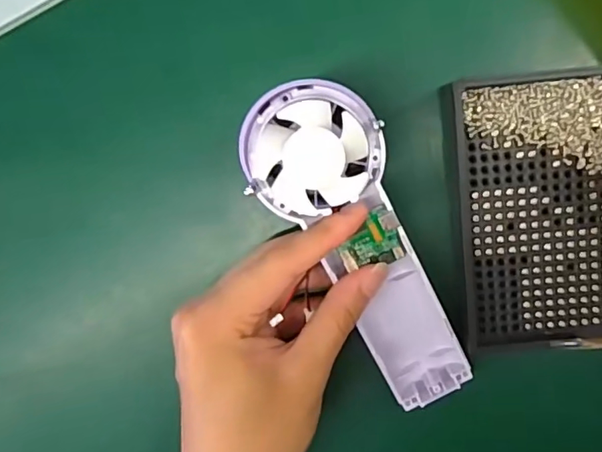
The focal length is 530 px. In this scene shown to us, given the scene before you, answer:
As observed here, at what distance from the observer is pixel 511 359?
1.079 ft

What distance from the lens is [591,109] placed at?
24.3 centimetres

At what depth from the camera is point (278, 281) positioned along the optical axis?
23.1 centimetres

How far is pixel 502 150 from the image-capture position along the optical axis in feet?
0.833

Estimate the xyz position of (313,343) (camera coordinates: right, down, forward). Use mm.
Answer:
(7, 53, 236)

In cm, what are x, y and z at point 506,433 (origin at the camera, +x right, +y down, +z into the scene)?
(13.2, 13.3, 32.4)

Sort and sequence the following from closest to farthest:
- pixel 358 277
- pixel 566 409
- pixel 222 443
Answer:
pixel 222 443
pixel 358 277
pixel 566 409

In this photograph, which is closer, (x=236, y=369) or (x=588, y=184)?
(x=236, y=369)

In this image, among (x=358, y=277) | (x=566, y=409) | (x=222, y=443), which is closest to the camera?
(x=222, y=443)

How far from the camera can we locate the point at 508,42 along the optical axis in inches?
10.31

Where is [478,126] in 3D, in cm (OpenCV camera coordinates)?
(8.8, -4.8, 25.2)

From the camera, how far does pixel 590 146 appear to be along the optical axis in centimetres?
24.7

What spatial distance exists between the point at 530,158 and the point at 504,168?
0.53 inches

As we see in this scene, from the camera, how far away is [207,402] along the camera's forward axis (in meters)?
0.222

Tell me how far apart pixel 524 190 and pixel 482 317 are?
6.9 centimetres

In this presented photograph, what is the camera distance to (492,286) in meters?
0.264

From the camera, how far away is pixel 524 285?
0.261m

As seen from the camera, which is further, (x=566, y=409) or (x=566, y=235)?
(x=566, y=409)

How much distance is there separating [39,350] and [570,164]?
1.837 ft

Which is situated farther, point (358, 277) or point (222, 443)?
point (358, 277)

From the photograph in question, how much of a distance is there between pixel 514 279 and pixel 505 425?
0.396 feet

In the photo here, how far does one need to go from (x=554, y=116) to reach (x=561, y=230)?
0.057m

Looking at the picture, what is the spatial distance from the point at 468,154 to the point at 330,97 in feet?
0.248
